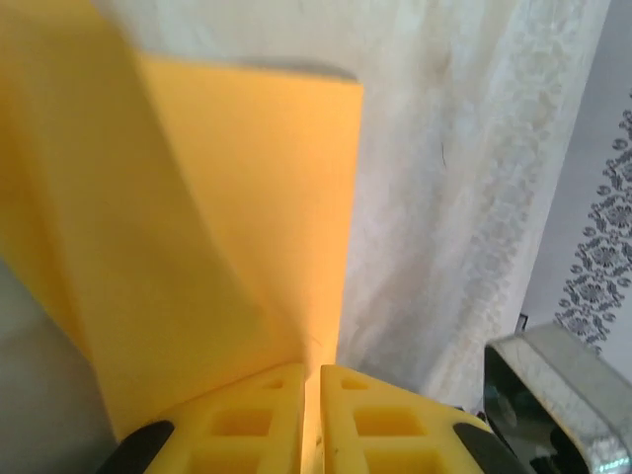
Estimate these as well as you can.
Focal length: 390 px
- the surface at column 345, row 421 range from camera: 7 cm
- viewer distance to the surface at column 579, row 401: 8 cm
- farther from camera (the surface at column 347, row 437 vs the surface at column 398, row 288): The surface at column 398, row 288
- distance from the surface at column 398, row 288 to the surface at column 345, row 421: 8 cm
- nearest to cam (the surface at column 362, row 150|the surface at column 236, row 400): The surface at column 236, row 400
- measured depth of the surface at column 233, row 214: 6 cm
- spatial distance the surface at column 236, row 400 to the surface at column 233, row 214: 3 cm
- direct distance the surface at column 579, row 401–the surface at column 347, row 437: 6 cm
